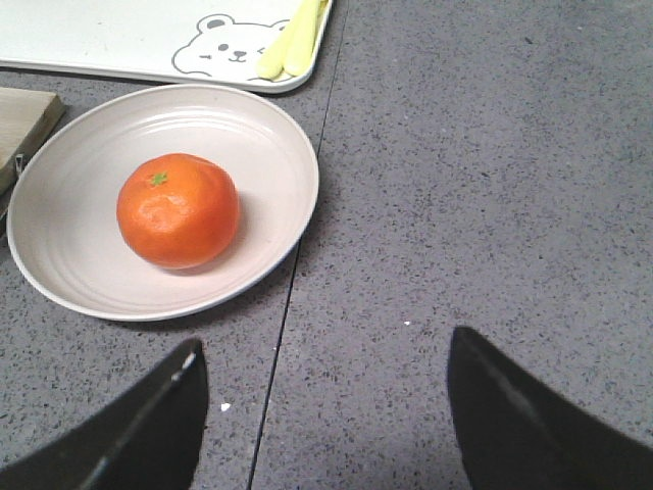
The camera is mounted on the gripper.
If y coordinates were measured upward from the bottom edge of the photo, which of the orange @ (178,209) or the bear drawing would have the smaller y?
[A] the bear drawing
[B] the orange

[B] the orange

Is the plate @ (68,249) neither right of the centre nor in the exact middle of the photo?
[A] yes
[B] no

[A] yes

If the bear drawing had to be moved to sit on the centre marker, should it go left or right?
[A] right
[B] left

[A] right

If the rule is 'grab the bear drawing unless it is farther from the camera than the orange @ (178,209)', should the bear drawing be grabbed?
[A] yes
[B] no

[B] no

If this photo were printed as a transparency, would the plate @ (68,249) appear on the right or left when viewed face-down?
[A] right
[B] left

[A] right

